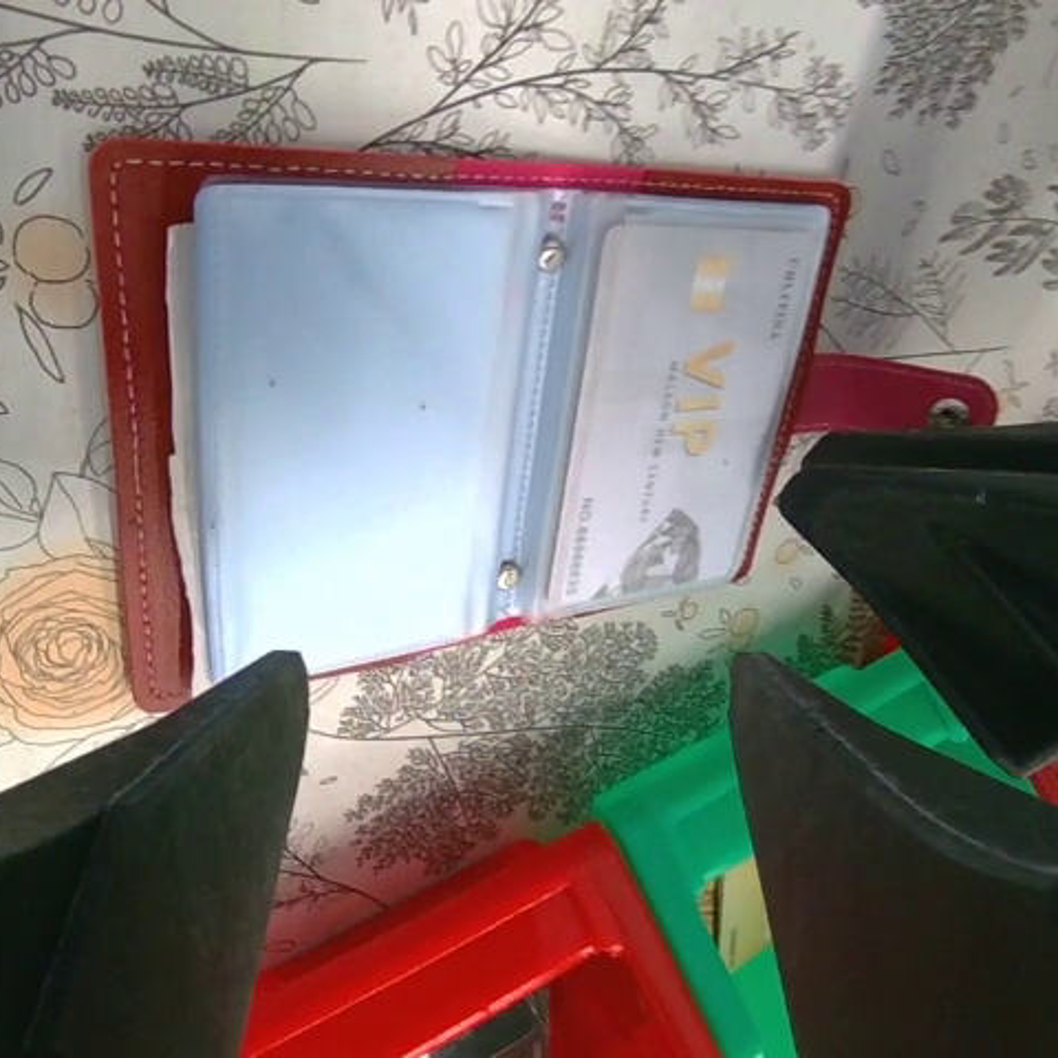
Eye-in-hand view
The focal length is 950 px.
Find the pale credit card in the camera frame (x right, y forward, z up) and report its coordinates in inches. [1.4, 7.8, 2.1]
